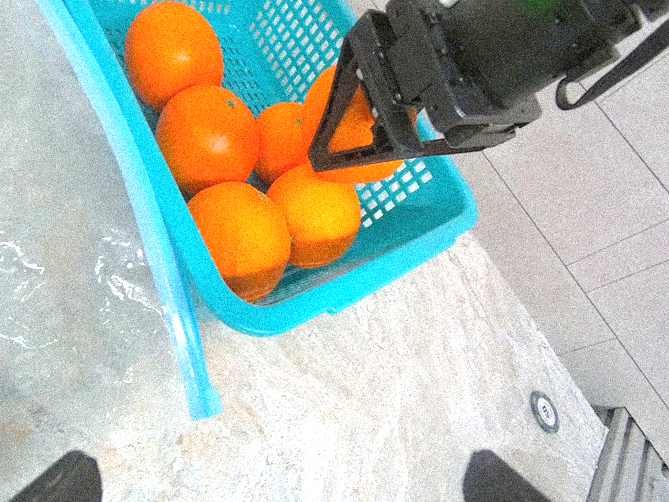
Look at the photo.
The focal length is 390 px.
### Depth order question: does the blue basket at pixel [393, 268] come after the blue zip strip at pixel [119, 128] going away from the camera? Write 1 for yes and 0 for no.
1

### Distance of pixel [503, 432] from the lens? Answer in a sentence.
From where the picture was taken, pixel [503, 432] is about 40.7 centimeters away.

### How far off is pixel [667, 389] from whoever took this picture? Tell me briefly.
Along the camera's viewing axis, pixel [667, 389] is 51.8 centimeters out.

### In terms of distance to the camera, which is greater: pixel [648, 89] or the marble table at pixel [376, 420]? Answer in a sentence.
Of pixel [648, 89] and the marble table at pixel [376, 420], the one farther from the camera is pixel [648, 89].

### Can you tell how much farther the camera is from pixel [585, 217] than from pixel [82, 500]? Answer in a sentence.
The camera's distance to pixel [585, 217] is greater than its distance to pixel [82, 500] by 42.7 centimeters.

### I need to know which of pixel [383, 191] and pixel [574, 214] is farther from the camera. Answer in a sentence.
Of the two, pixel [383, 191] and pixel [574, 214], the farther is pixel [574, 214].

